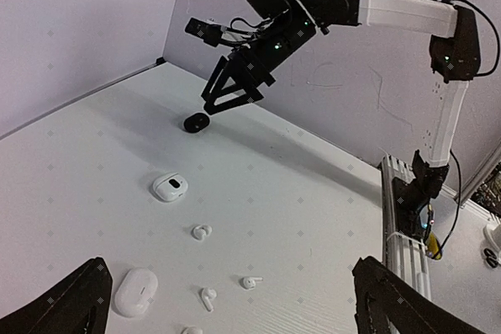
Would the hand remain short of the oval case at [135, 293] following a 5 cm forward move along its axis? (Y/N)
Y
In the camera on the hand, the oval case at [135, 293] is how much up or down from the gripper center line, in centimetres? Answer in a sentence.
In the tool frame, the up-or-down offset from the tool line to the oval case at [135, 293] is 19.8 cm down.
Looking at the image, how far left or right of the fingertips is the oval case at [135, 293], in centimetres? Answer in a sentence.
Relative to the jaws, the side-to-side position of the oval case at [135, 293] is 10.9 cm to the left.
